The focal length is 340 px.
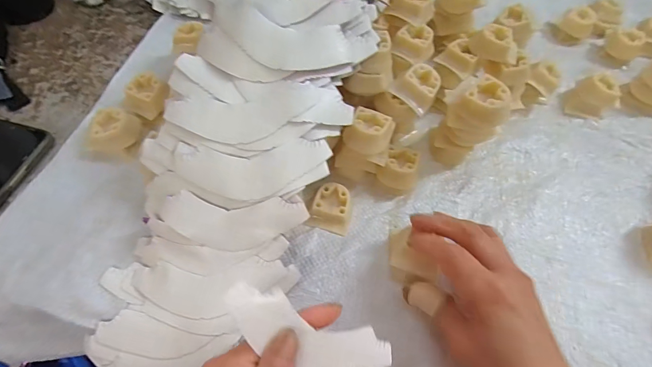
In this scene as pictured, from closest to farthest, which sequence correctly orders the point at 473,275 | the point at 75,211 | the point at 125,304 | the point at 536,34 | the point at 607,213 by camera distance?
the point at 473,275, the point at 125,304, the point at 75,211, the point at 607,213, the point at 536,34

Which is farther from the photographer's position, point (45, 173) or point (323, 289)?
point (45, 173)

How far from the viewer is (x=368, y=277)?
0.284 metres

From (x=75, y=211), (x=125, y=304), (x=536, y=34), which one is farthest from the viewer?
(x=536, y=34)

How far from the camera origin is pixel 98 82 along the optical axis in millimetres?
379

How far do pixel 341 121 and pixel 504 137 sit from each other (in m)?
0.205

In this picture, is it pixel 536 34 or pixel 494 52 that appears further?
pixel 536 34

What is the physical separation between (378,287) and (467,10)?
0.309 metres

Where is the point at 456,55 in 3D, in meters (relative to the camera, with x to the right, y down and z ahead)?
(0.129, -0.127, 0.342)

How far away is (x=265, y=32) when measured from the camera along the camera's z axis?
0.256m

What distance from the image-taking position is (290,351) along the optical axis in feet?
0.608

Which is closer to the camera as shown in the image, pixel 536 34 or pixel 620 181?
pixel 620 181

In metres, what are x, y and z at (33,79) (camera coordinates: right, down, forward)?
(-0.321, -0.114, 0.375)

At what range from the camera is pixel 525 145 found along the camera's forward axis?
1.196 feet

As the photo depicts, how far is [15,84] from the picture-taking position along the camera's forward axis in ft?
1.203

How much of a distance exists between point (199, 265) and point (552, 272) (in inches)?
11.59

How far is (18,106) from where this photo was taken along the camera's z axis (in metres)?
0.353

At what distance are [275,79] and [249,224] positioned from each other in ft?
0.367

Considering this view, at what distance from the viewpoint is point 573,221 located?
322 millimetres

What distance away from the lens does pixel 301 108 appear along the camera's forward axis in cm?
25.7

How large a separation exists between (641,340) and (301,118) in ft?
1.050

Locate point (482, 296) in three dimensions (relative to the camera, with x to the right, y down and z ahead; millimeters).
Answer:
(94, 68, 207)

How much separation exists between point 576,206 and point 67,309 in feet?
1.460
